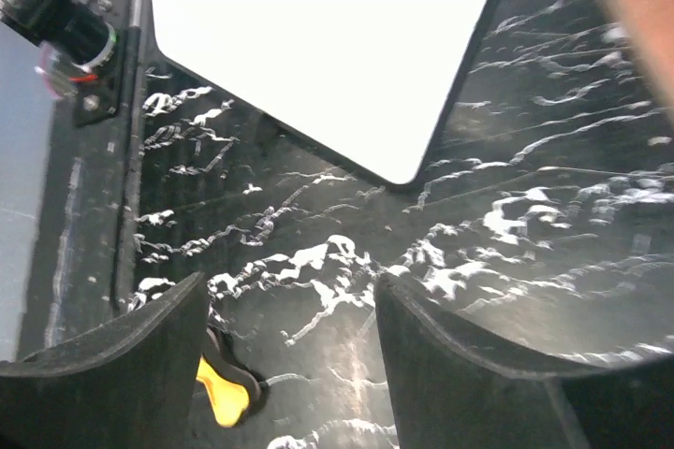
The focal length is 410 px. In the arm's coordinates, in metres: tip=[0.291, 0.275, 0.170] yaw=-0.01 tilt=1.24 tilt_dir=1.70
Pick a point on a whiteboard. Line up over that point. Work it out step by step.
Whiteboard: pixel (341, 65)
Where the gripper would land: (365, 320)
Gap right in the picture ≈ 0.008 m (measured parallel to the ground, though from here the point appears left of the landing spot)
Gap up in the picture ≈ 0.165 m
Picture right, in the arm's axes = (cos(yaw), sin(yaw)) = (cos(-0.01), sin(-0.01)) = (1.000, -0.010)
Picture up, in the arm's axes = (-sin(yaw), cos(yaw)) = (0.010, 1.000)
Move = gap right * picture right + gap up * picture up = 0.008 * (1.000, -0.010) + 0.165 * (0.010, 1.000) = (0.010, 0.165) m
Goal = tip + move = (0.291, 0.275) + (0.010, 0.165) = (0.301, 0.440) m
Length of the move = sqrt(0.010^2 + 0.165^2) = 0.165 m
Lined up already (within 0.02 m)? 0.165 >= 0.02, so no
